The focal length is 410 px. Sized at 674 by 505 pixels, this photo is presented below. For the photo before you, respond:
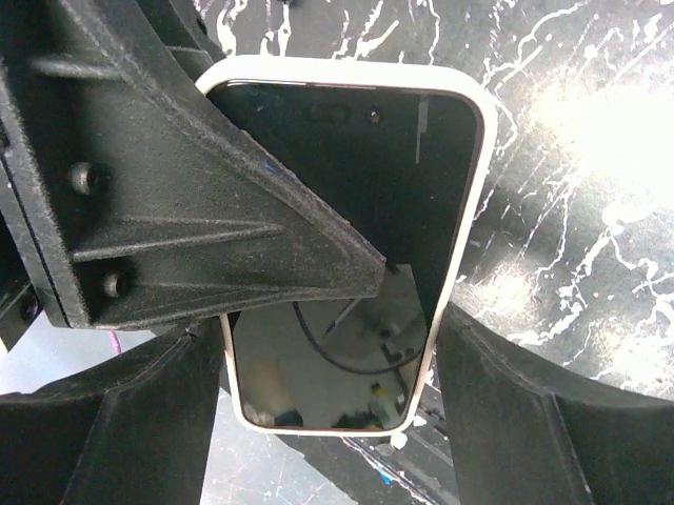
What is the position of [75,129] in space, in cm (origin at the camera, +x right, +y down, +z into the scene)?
(-5.3, -2.6, 8.3)

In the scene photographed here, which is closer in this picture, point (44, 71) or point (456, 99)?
point (44, 71)

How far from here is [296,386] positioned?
156mm

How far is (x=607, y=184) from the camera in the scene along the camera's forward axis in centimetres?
25.7

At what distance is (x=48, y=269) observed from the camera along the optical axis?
0.09 metres

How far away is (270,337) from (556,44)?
0.838 feet

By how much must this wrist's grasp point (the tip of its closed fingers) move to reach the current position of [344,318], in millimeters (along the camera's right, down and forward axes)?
(4, 1, -12)

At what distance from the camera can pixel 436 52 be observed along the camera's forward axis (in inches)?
11.43

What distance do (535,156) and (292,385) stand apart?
0.22 meters

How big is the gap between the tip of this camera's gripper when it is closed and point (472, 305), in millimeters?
190

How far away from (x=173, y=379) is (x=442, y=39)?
0.941 feet

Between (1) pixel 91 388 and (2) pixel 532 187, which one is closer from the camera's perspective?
(1) pixel 91 388

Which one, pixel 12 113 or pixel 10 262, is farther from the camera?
pixel 10 262

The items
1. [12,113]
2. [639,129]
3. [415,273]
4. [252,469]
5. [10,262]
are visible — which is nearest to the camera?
[12,113]

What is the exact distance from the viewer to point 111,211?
0.316 feet

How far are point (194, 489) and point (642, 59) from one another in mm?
309

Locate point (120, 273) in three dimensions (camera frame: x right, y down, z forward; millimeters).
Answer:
(-55, 4, 105)

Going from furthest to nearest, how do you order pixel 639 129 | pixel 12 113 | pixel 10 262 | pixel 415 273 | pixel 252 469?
pixel 252 469 → pixel 639 129 → pixel 415 273 → pixel 10 262 → pixel 12 113

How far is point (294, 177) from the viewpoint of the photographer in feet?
0.33

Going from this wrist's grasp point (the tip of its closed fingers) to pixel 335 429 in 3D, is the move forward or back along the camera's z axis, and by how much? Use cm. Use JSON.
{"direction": "forward", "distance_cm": 2.0}

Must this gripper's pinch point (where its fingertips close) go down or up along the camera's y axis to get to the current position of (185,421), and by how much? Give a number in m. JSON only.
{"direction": "down", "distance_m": 0.021}

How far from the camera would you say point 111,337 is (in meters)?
0.53

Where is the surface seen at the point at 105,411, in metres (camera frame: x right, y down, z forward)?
(-0.037, 0.025, 0.066)

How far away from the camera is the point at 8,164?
7.5 centimetres

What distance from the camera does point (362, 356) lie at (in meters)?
0.15

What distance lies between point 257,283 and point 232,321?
1.18 inches

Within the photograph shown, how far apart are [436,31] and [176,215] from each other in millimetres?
264
